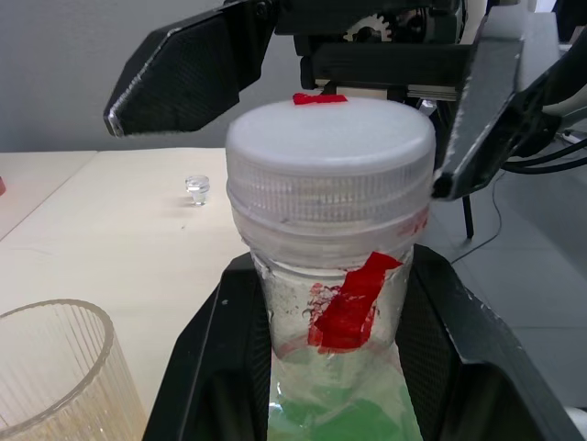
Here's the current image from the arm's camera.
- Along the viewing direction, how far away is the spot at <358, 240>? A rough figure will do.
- 6 centimeters
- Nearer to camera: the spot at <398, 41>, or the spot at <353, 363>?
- the spot at <353, 363>
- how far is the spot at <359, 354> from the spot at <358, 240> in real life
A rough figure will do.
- 3 centimeters
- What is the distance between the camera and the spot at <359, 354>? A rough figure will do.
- 7 centimeters
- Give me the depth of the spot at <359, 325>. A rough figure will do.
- 7 centimeters
